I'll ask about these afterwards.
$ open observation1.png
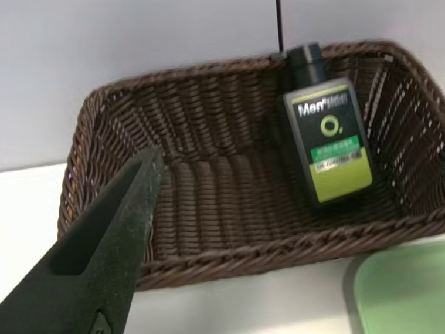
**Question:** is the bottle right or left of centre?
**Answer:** Right.

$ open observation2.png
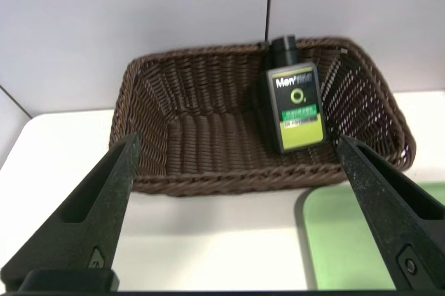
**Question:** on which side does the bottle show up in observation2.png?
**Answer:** Right.

